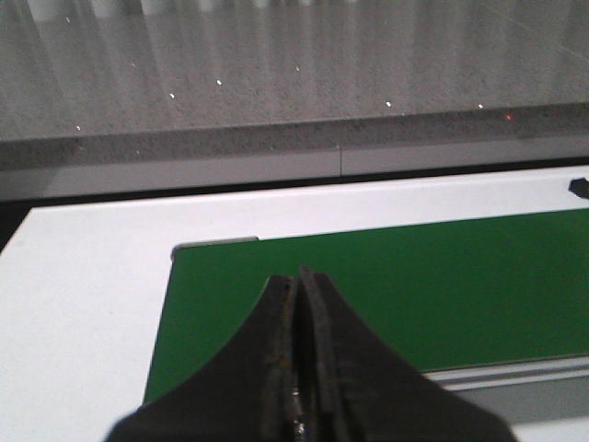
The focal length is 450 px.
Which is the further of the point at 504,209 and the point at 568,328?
the point at 504,209

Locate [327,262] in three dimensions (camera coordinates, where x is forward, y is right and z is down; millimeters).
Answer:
(387, 27, 53)

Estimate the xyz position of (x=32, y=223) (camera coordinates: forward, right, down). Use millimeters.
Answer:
(576, -332, 29)

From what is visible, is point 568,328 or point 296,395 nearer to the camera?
point 296,395

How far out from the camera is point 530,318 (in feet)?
1.072

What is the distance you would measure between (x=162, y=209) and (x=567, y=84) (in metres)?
0.559

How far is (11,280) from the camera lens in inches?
19.30

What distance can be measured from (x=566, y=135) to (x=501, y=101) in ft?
0.335

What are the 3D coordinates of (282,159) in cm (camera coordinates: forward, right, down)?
(59.3, -1.6, -5.4)

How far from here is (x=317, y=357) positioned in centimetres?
8.6

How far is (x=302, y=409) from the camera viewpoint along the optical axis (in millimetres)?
103

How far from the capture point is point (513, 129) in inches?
22.65

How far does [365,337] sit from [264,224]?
1.535 ft

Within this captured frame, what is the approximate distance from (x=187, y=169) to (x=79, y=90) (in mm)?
233

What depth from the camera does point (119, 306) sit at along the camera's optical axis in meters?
0.450

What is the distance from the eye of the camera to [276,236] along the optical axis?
1.736 feet

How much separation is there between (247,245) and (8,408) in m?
0.230

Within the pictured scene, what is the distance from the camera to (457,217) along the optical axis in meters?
0.541

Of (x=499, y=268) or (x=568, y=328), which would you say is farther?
(x=499, y=268)

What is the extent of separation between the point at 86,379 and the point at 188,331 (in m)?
0.123

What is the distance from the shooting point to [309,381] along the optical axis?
3.93 inches

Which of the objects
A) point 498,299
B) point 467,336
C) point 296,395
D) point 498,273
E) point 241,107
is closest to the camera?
point 296,395

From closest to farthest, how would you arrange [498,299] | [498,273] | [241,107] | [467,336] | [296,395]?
[296,395] → [467,336] → [498,299] → [498,273] → [241,107]
